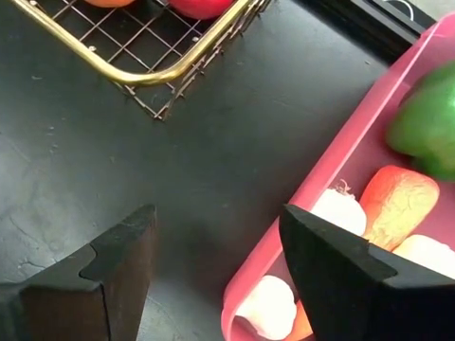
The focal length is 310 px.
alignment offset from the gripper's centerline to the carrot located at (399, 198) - 12.1 centimeters to the right; 3.2 centimeters down.
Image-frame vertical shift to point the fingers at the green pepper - Up.
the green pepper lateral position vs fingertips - 13.8 centimeters to the right.
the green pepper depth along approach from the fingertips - 8.4 centimeters.
